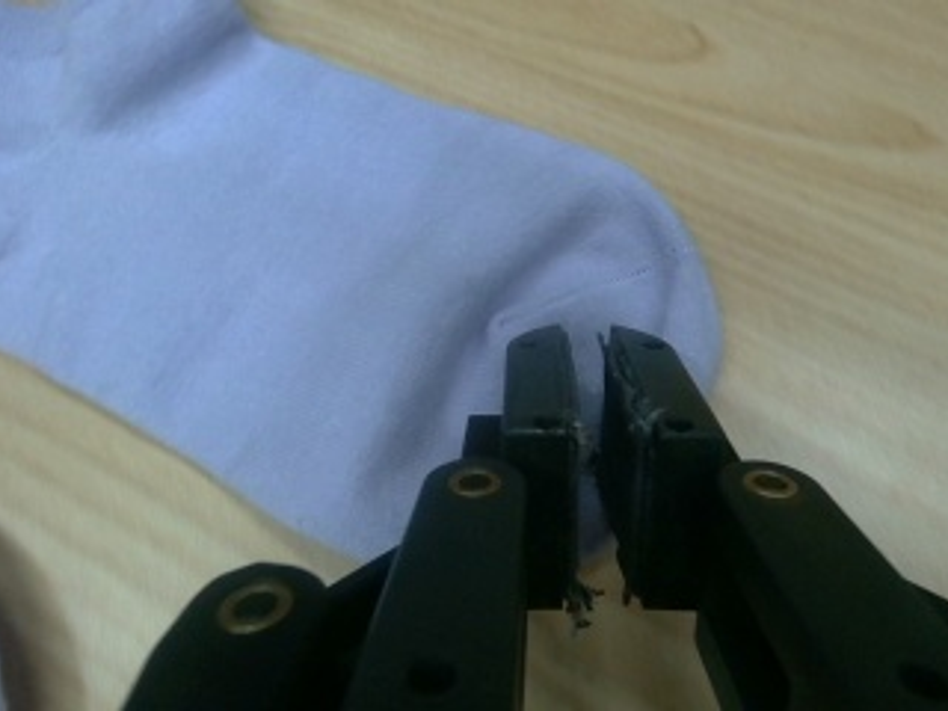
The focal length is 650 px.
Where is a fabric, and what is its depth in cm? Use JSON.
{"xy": [262, 244], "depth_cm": 10.5}
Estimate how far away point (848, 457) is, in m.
0.11
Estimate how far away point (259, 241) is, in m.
0.11
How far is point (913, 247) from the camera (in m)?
0.12
